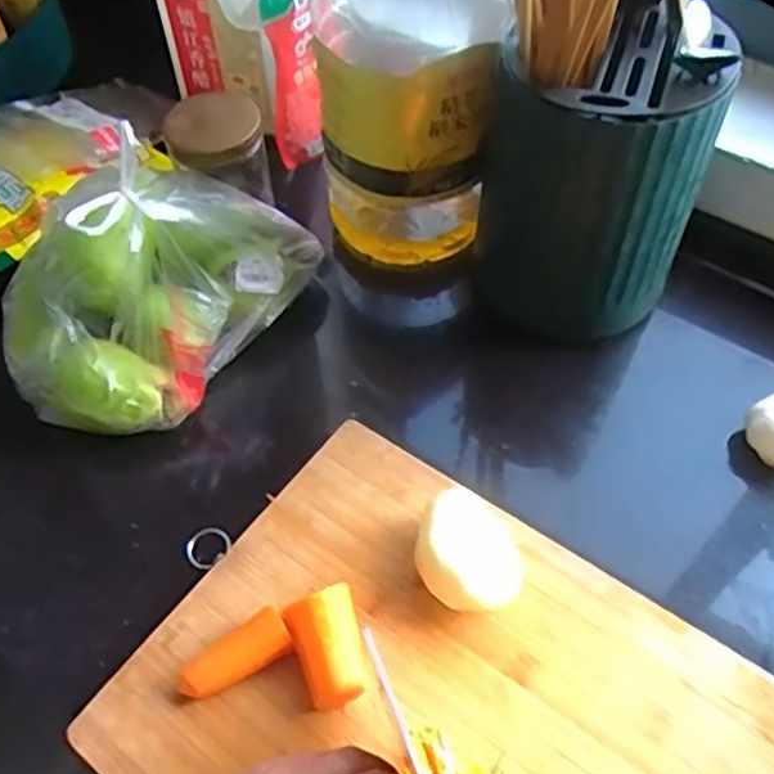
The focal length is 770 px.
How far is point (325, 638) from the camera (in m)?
0.427
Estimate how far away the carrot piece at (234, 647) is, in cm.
45.8
